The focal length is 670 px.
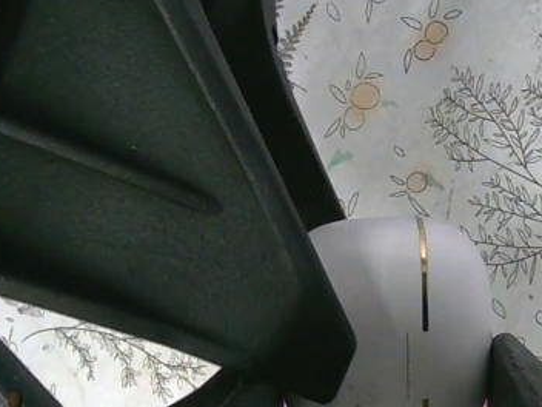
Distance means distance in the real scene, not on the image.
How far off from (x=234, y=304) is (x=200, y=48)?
0.132 feet

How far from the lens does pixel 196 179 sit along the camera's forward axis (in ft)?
0.364

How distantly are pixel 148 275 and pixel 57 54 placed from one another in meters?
0.037

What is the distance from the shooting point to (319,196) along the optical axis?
166mm

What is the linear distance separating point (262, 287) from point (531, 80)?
6.52 inches

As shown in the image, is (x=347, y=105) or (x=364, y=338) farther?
(x=347, y=105)

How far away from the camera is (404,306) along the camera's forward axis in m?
0.124

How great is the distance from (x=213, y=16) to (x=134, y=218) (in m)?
0.075

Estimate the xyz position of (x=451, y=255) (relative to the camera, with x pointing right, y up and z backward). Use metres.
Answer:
(0.035, -0.010, -0.126)

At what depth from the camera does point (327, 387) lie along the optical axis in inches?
4.49

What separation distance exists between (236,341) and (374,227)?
0.125 feet

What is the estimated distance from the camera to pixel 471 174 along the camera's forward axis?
0.238 meters

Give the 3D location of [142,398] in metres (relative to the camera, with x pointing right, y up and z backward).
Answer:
(-0.056, -0.088, -0.306)

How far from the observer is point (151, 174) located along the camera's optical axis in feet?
0.364

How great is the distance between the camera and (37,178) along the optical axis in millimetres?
115

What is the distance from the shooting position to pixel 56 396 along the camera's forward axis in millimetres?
337

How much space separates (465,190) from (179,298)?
0.508 feet

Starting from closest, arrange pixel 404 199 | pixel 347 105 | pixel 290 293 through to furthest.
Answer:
pixel 290 293 → pixel 404 199 → pixel 347 105

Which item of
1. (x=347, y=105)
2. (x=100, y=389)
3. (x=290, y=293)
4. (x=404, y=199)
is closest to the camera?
(x=290, y=293)

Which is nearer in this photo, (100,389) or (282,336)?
(282,336)

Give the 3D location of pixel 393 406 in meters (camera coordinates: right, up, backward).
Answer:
(0.024, -0.039, -0.125)

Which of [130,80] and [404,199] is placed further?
[404,199]

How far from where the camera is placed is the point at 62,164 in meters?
0.114
